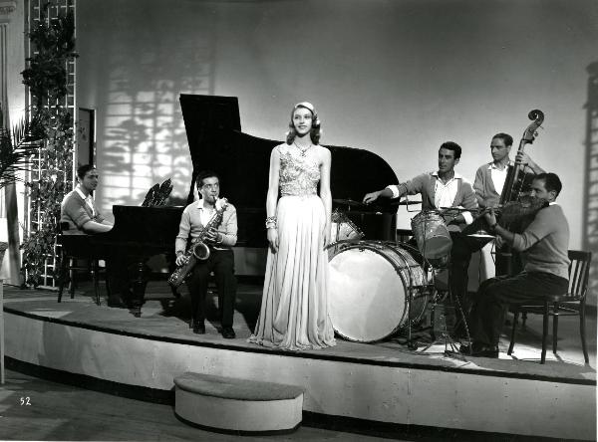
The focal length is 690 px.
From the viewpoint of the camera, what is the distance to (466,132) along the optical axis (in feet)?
22.9

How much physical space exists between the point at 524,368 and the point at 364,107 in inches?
162

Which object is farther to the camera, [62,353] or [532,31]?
[532,31]

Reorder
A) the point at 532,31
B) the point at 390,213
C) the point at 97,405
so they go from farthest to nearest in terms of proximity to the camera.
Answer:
1. the point at 532,31
2. the point at 390,213
3. the point at 97,405

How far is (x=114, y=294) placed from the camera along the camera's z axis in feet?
18.3

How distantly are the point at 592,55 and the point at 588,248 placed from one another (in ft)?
5.82

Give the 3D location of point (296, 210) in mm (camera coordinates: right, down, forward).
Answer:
(-16, -65, 4289)

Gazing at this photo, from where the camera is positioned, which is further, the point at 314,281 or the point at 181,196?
the point at 181,196

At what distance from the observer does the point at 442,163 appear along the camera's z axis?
16.7 feet

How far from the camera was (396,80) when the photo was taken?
7207 mm

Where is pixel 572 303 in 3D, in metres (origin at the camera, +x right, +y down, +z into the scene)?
(1.70, 0.51, 4.28)

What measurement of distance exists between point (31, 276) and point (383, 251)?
3.96 metres

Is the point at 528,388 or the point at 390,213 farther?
the point at 390,213

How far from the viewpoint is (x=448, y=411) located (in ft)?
12.8

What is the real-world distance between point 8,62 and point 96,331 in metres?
3.50

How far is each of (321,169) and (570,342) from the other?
7.06 feet

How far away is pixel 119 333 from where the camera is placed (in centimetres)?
472

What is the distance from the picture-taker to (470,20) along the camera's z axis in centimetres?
680

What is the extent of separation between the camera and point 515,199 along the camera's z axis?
473 centimetres

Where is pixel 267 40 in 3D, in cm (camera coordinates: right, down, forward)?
(-35, -199, 758)

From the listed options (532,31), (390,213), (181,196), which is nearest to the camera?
(390,213)

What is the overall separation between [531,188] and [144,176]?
4.82m

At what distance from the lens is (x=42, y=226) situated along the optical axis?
669 centimetres
